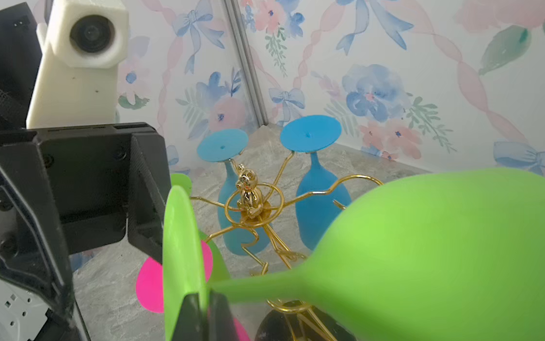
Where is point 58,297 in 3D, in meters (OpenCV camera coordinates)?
(-0.081, 0.045, 0.116)

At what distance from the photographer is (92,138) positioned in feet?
0.539

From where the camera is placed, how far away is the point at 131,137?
7.05 inches

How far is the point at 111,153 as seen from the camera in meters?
0.175

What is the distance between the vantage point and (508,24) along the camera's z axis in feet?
1.839

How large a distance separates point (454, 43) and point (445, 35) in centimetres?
1.9

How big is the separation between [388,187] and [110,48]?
146 millimetres

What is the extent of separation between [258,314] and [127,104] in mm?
540

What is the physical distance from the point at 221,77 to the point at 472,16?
2.033 ft

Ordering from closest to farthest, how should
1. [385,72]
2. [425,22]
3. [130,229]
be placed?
1. [130,229]
2. [425,22]
3. [385,72]

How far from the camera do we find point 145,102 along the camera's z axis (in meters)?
0.806

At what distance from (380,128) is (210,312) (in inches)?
31.63

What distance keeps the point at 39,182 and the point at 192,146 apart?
0.856 metres

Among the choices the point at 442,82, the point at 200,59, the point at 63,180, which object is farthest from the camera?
the point at 200,59

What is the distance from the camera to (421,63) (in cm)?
68.3

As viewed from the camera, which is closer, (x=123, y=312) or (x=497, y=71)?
(x=497, y=71)

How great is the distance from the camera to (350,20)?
0.723 meters

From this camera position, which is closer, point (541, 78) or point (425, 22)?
point (541, 78)

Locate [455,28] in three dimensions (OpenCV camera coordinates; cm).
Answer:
(30.6, -23.2, 60.9)

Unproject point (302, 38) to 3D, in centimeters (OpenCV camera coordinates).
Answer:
(7.2, -31.7, 83.3)

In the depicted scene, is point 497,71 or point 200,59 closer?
point 497,71

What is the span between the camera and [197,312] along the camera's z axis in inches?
3.40

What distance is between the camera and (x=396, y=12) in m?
0.656
